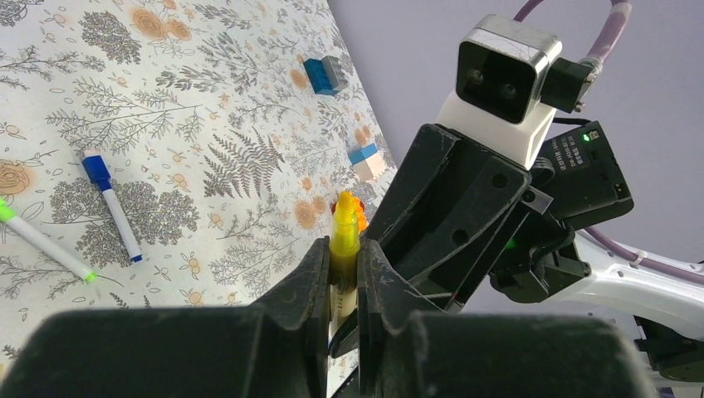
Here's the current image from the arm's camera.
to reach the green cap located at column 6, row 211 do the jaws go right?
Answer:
No.
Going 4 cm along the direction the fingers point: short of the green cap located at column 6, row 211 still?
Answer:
Yes.
